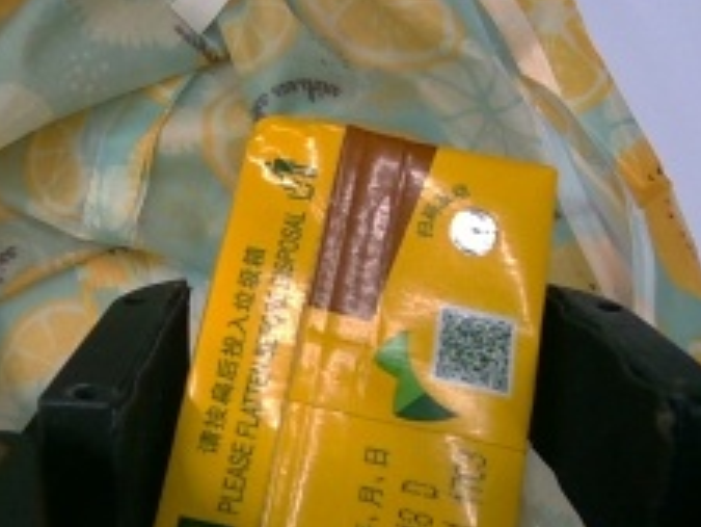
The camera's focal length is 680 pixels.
From this vantage point, how far off is the yellow drink carton at (359, 388)?
The camera sees the yellow drink carton at (359, 388) at a depth of 7.7 centimeters.

Depth reading at pixel (85, 116)?
The distance between the lens and pixel (85, 116) is 16.4 centimeters.

depth from camera for pixel (615, 478)
By my estimate, pixel (615, 478) is 7.6 centimeters from the camera.

